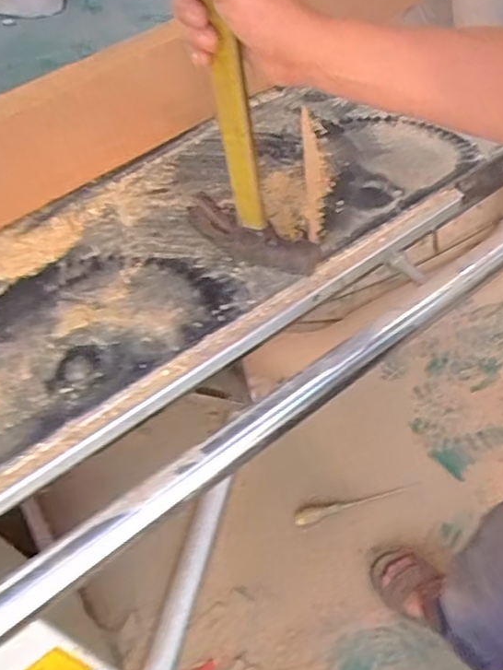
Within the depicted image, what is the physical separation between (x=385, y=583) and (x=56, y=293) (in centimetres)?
86.2

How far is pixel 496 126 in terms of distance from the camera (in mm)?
398

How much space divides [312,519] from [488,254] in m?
0.85

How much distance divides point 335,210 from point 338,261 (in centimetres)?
7.4

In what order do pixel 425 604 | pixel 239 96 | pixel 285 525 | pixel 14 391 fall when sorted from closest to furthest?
pixel 239 96, pixel 14 391, pixel 425 604, pixel 285 525

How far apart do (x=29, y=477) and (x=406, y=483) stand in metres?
0.98

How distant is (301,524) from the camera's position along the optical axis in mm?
1335

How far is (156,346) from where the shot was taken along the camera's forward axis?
597 millimetres

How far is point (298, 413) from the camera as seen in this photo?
0.57 metres

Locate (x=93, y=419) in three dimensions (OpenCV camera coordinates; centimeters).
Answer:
(-13.5, 6.9, 56.5)

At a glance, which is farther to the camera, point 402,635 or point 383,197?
point 402,635

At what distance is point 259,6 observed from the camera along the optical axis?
387 mm

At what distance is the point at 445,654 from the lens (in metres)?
1.16

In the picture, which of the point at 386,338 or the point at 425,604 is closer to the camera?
the point at 386,338

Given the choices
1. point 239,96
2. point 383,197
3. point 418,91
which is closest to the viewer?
point 418,91

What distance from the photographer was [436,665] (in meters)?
1.16

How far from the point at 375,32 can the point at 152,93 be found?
1.258ft

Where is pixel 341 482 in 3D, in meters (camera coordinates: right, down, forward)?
(0.202, 0.313, 1.375)

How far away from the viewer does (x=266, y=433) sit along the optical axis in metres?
0.57

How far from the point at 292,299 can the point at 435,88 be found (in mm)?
259

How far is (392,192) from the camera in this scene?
0.68m

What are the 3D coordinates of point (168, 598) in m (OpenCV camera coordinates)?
(-0.150, 0.488, 1.262)

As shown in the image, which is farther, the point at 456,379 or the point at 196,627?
the point at 456,379
